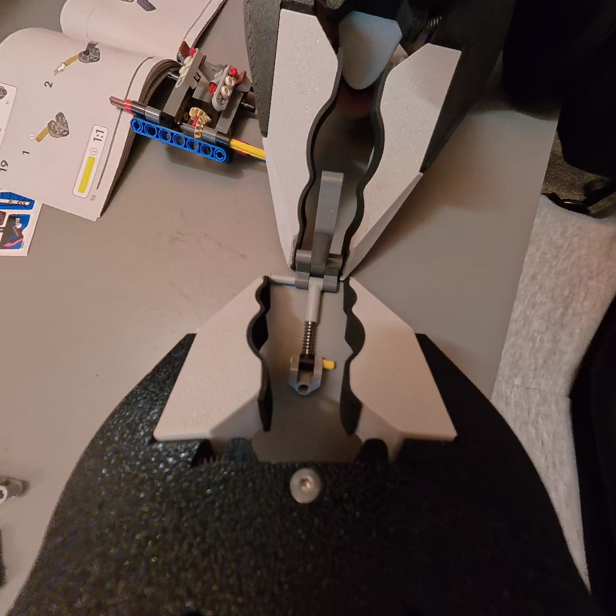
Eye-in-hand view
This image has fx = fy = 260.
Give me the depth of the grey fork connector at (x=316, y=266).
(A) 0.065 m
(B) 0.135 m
(B) 0.135 m
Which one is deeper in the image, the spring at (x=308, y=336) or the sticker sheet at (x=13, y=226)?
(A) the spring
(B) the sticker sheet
(B) the sticker sheet
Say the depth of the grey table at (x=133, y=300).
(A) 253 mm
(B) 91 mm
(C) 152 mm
(C) 152 mm
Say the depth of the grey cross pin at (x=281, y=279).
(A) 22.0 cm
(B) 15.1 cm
(B) 15.1 cm
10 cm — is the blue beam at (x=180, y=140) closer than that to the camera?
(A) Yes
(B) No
(B) No
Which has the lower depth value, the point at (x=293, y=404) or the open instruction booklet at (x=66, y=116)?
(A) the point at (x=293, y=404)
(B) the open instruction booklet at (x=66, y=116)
(A) the point at (x=293, y=404)
